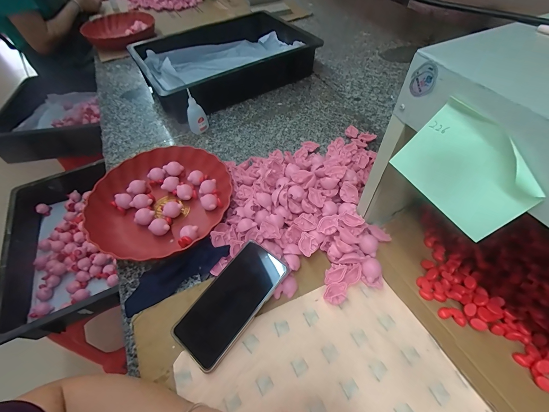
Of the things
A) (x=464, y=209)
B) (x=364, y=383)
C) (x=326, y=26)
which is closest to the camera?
(x=464, y=209)

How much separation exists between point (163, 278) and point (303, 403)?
252 millimetres

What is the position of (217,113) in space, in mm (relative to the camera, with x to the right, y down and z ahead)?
(-141, -229, 653)

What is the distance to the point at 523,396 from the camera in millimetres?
293

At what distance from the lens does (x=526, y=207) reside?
190mm

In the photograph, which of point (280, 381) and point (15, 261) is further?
point (15, 261)

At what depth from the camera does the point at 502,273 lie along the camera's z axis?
0.366m

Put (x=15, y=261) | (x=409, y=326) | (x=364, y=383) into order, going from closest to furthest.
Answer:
(x=364, y=383) < (x=409, y=326) < (x=15, y=261)

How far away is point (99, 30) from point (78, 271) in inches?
30.26

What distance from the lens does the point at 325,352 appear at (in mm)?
332

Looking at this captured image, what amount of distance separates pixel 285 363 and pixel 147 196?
34.9 centimetres

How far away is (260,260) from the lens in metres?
0.374

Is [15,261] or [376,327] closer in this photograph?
[376,327]

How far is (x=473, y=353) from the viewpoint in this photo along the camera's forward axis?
322mm

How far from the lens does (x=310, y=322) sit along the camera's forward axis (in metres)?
0.358

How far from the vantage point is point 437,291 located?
0.353 m

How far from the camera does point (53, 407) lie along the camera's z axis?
0.245 m

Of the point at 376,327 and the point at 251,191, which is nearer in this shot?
the point at 376,327

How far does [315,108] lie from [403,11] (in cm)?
97.5

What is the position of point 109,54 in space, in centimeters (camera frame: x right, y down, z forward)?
(-52.0, -47.8, 82.8)

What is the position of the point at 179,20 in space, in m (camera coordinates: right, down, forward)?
(-0.372, -0.729, 1.032)

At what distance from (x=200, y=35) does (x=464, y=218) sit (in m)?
0.836

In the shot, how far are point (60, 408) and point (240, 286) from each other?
20.9 centimetres
